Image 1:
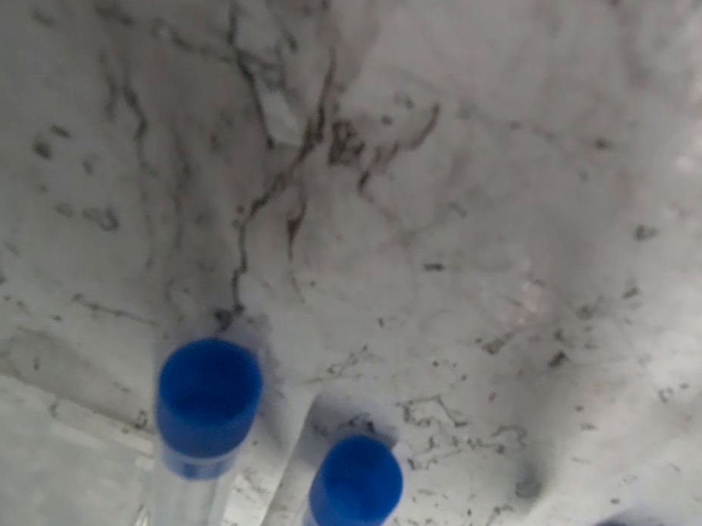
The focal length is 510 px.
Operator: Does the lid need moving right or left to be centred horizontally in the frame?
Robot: right
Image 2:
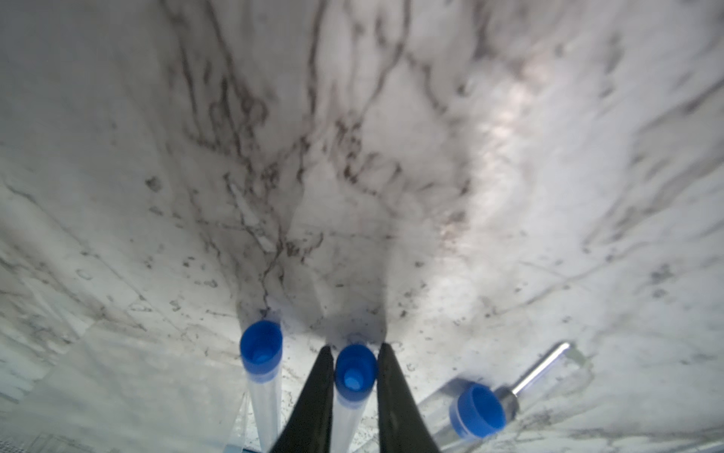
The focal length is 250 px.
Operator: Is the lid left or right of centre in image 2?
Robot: right
